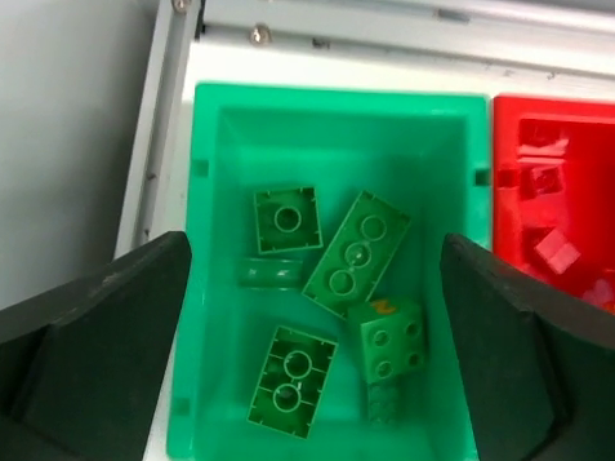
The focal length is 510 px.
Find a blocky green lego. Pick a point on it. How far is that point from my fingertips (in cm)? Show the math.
Where the fingertips would meet: at (312, 243), depth ~ 14.9 cm
Blocky green lego: at (298, 360), depth ~ 24.2 cm
Forward = object depth - fingertip depth = 24.2 - 14.9 = 9.3 cm
Right of the fingertips ~ -1.0 cm
Down from the fingertips ~ 6.7 cm
Straight-line distance = sqrt(forward**2 + right**2 + down**2) = sqrt(9.3**2 + (-1.0)**2 + 6.7**2) = 11.5 cm
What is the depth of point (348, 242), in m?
0.257
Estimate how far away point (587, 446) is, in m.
0.065
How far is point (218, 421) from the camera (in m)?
0.225
